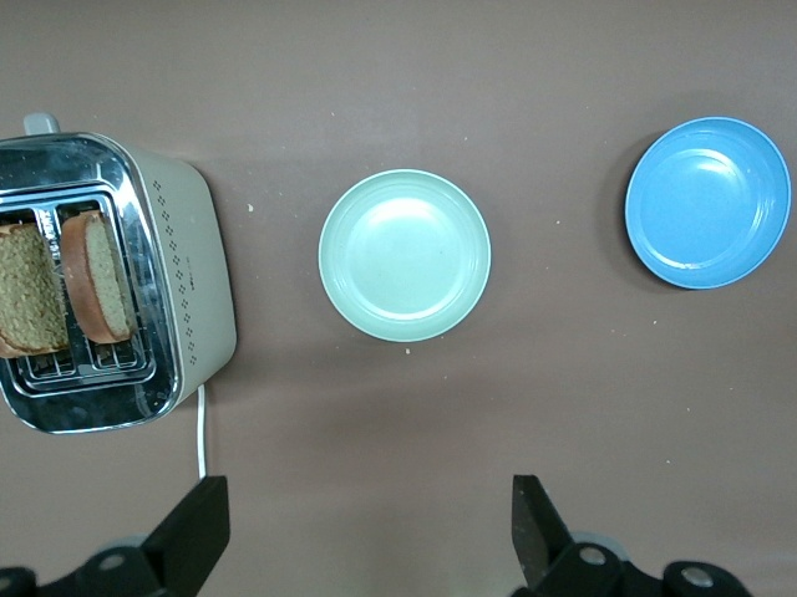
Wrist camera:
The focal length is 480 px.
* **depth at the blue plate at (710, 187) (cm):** 57
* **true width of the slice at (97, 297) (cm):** 4
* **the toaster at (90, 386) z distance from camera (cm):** 41
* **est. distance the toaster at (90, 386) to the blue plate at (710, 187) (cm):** 68
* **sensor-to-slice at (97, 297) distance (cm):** 36
